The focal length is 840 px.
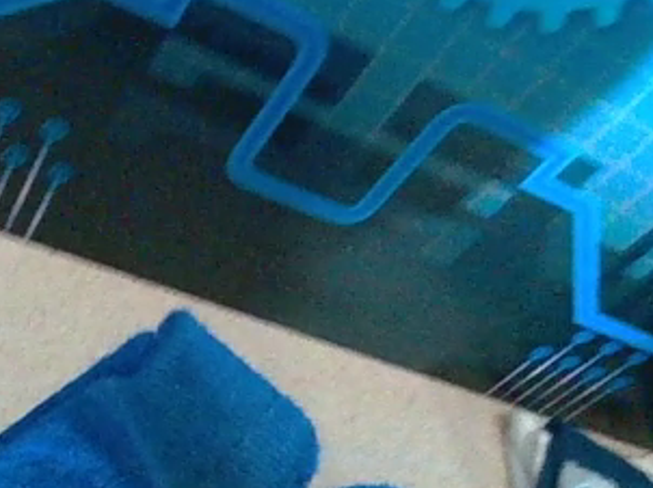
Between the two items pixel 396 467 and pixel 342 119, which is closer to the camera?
pixel 342 119

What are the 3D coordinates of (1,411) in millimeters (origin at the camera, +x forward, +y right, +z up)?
(581, -234, -121)

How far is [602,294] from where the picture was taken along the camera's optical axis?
798mm

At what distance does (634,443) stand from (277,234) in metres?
0.542

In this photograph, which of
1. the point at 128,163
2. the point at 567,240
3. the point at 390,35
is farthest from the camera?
the point at 567,240

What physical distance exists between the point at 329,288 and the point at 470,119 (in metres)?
0.208

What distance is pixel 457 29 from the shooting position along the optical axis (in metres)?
0.581

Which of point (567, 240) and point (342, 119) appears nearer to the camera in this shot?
point (342, 119)

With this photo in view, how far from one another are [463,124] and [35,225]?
1.150ft

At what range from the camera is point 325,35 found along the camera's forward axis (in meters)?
0.576

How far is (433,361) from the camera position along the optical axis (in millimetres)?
858

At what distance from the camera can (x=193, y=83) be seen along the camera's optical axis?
593 mm

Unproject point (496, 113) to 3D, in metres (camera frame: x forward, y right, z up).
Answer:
(0.637, 0.123, 0.095)

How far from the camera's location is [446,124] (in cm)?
63.9

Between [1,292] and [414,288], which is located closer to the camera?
[1,292]

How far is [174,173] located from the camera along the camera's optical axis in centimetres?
65.3

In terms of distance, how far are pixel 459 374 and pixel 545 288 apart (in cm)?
14.5

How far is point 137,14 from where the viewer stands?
55.0 cm

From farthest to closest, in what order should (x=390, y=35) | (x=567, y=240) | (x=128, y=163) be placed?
(x=567, y=240) → (x=128, y=163) → (x=390, y=35)

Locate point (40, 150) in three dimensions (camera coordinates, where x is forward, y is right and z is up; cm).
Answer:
(62.3, -21.8, 7.2)

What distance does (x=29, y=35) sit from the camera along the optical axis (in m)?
0.553

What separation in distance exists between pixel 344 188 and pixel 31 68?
0.257m

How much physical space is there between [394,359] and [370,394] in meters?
0.057
